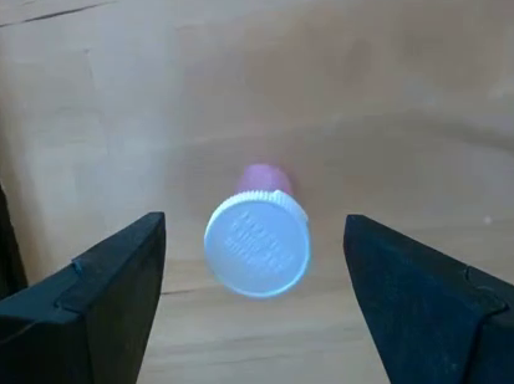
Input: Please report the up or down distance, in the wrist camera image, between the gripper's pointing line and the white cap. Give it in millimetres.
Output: Down: 4 millimeters.
